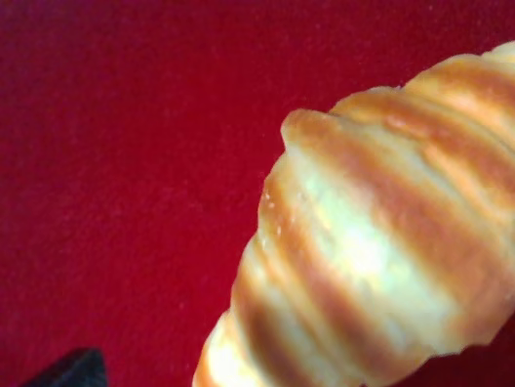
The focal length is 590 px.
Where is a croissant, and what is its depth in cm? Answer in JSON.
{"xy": [404, 209], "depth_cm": 14.7}
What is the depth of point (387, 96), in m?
0.164
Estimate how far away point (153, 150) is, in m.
0.196
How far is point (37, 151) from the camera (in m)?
0.200
